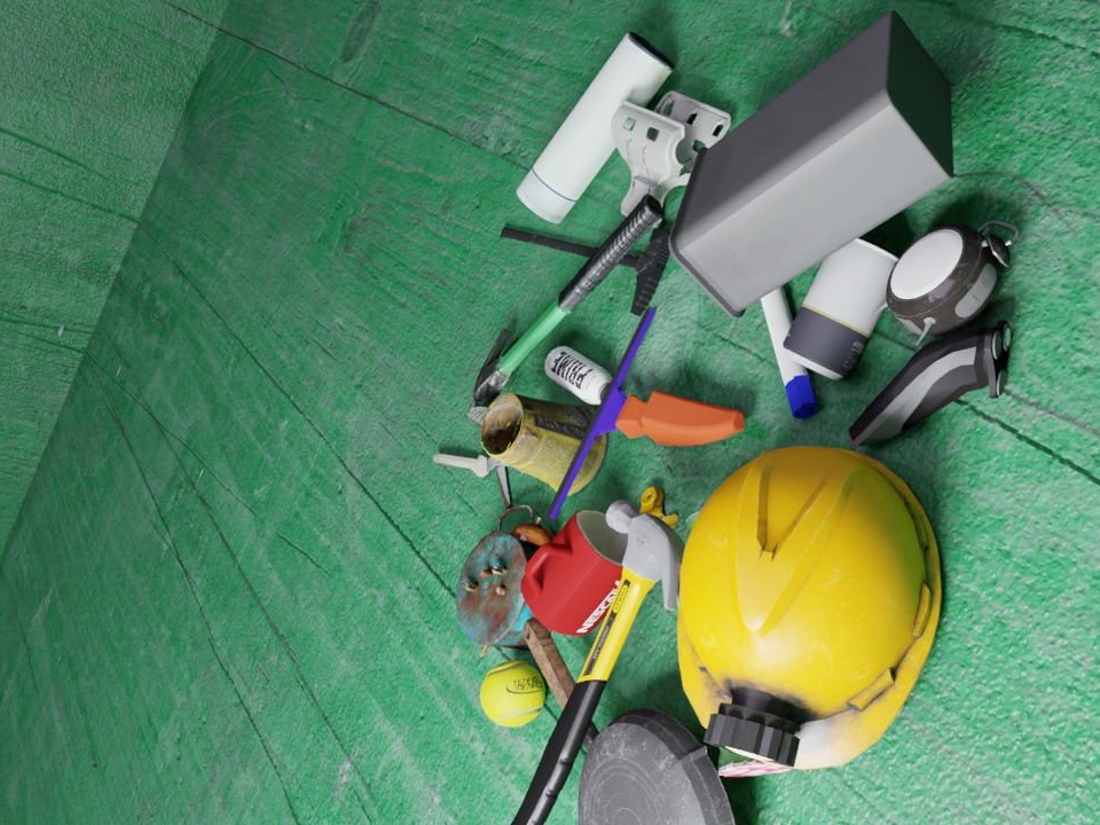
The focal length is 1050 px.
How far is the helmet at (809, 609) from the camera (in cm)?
77.8
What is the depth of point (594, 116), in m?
1.186
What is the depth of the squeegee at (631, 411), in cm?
102.0
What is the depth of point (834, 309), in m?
0.864
